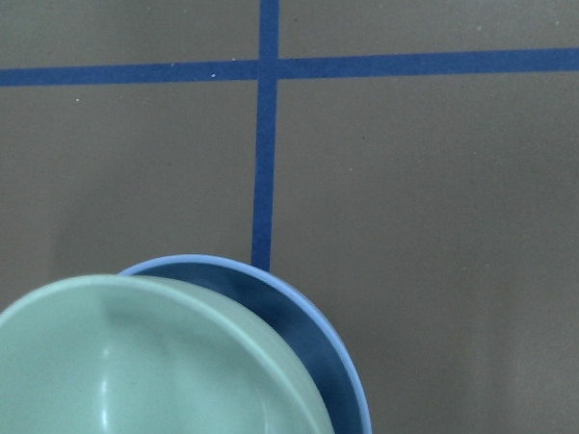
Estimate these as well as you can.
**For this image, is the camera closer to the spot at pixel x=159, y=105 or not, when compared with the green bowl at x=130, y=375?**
no

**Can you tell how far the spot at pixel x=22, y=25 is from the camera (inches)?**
~10.0 inches

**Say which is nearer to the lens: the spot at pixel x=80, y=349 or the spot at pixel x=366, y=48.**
the spot at pixel x=80, y=349

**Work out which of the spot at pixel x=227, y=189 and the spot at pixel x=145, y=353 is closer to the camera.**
the spot at pixel x=145, y=353

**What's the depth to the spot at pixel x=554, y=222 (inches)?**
~7.6 inches

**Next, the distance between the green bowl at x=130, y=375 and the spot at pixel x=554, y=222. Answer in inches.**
~7.6 inches

